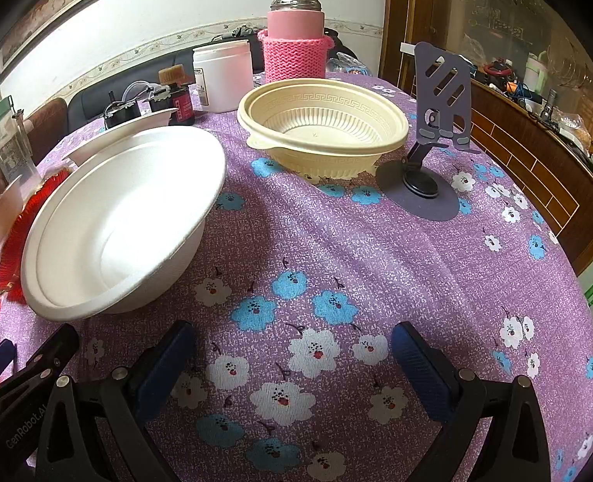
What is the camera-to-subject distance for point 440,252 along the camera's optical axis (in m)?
0.142

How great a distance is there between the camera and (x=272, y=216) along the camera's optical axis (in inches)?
6.17

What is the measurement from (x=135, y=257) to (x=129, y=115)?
0.256 m

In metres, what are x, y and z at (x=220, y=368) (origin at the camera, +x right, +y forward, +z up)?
(-0.036, 0.096, -0.059)

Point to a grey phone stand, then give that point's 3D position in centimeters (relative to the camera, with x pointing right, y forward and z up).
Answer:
(432, 141), at (9.9, 14.2, 7.4)

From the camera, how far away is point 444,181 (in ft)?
0.634

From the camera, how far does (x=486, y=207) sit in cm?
17.7

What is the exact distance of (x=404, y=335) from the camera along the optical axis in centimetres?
9.2

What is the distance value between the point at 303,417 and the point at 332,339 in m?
0.040

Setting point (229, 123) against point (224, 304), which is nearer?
point (224, 304)

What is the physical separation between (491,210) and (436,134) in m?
0.108

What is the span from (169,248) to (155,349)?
0.042m

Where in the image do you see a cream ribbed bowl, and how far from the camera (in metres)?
(323, 122), 0.228 metres

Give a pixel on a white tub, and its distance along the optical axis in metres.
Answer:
(222,75), 0.245 metres

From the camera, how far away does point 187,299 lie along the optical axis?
11.7 centimetres

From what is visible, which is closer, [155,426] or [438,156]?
[155,426]

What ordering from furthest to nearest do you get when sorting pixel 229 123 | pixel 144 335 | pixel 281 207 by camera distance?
pixel 229 123, pixel 281 207, pixel 144 335

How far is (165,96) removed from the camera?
0.221 meters

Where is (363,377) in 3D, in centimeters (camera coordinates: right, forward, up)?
(3.1, 9.5, -6.3)

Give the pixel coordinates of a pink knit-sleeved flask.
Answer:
(294, 44)

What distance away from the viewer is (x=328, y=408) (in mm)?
86
